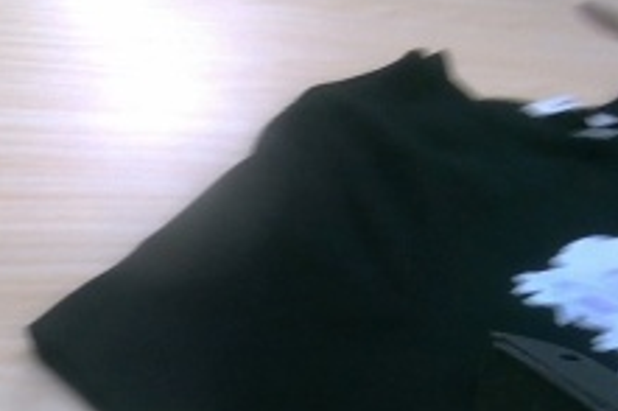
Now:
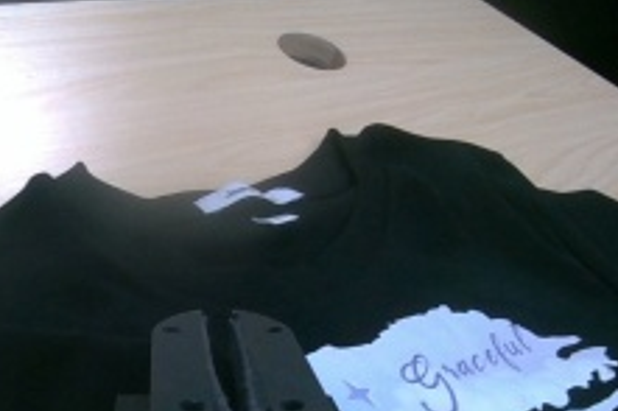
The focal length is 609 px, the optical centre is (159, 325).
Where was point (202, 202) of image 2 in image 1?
[527, 108]
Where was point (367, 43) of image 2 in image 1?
out of view
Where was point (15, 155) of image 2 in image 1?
[365, 43]
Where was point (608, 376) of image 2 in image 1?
out of view
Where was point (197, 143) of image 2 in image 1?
[509, 70]
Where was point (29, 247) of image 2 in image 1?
[396, 104]
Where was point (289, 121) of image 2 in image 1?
[588, 71]
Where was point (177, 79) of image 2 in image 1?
[489, 18]
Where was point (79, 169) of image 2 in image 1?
[436, 56]
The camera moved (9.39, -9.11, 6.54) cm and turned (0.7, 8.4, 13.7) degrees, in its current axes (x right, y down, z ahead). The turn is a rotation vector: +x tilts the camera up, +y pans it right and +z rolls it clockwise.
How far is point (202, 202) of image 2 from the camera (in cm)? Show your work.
Same point in image 1: (527, 108)
Lens distortion: small
Without the rotation = (527, 108) rotated by (-0.7, -8.4, -13.7) degrees = (359, 65)
Parallax in x = 359 - 202 = 157 px
Pixels from centre = 359 - 159 = 200 px
Depth = (focal length * move right - pixels from centre * move ahead) / parallax = (609 * 9.39 - 200 * 6.54) / 157 = (5718.51 - 1308) / 157 = 4410.51 / 157 = 28.1 cm
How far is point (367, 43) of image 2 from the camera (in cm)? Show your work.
Same point in image 1: out of view, so can't triangulate
Depth: about 44.5 cm
